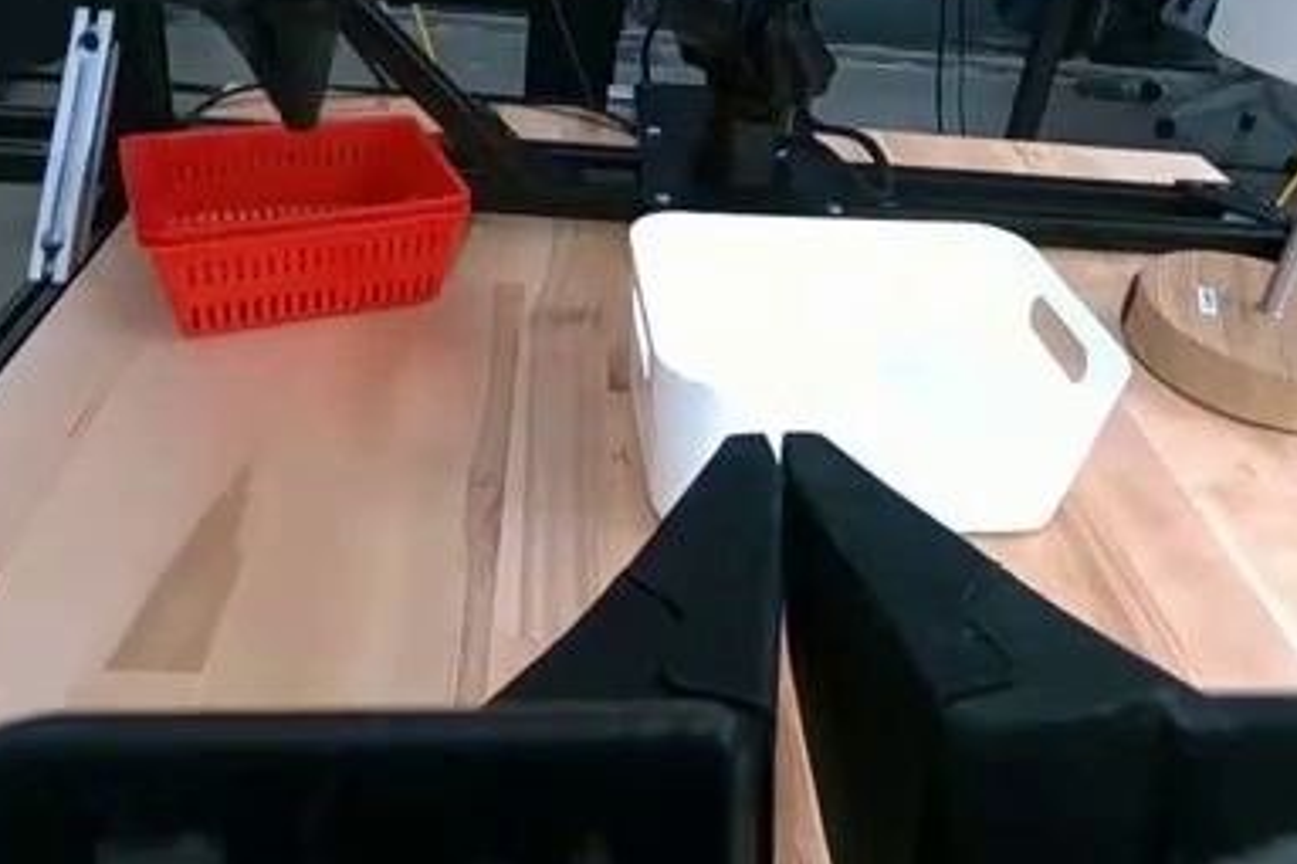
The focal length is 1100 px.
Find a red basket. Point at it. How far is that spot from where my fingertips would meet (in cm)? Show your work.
Where the fingertips would meet: pixel (787, 479), depth ≈ 10.9 cm
Red basket: pixel (357, 215), depth ≈ 51.9 cm
Ahead = object depth − fingertip depth = 51.9 − 10.9 = 41.0 cm
Right of the fingertips ≈ -16.4 cm
Down from the fingertips ≈ -5.5 cm
Distance = √(ahead² + right² + down²) = √(41.0² + (-16.4)² + (-5.5)²) = 44.5 cm
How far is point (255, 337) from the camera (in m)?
0.54
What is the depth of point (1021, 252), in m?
0.54
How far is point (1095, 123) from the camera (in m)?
3.43
